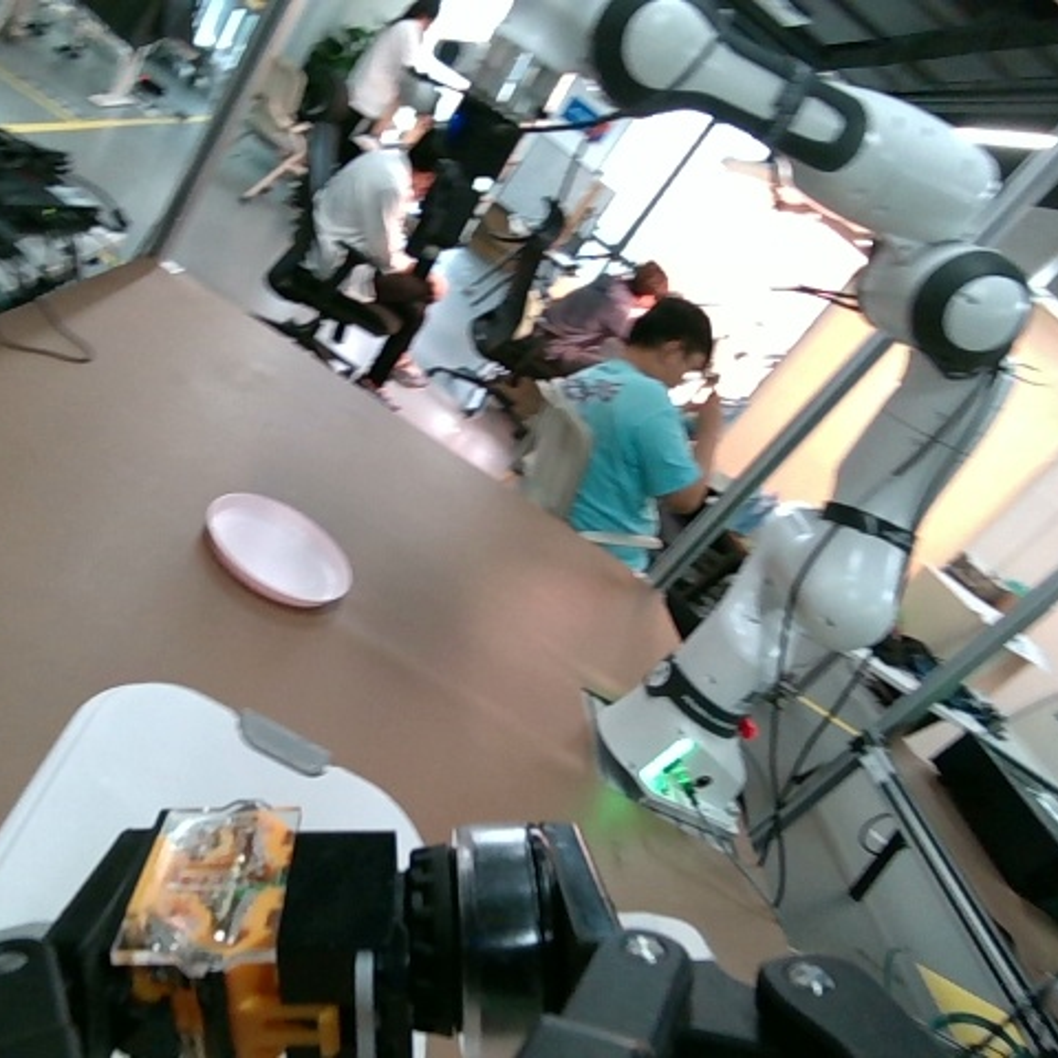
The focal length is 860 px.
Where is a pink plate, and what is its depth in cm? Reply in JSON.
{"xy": [274, 547], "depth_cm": 101.7}
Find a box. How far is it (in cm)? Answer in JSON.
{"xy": [113, 783], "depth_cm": 45.4}
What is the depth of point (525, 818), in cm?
90.7
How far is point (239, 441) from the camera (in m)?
1.204
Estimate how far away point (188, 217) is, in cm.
152.0
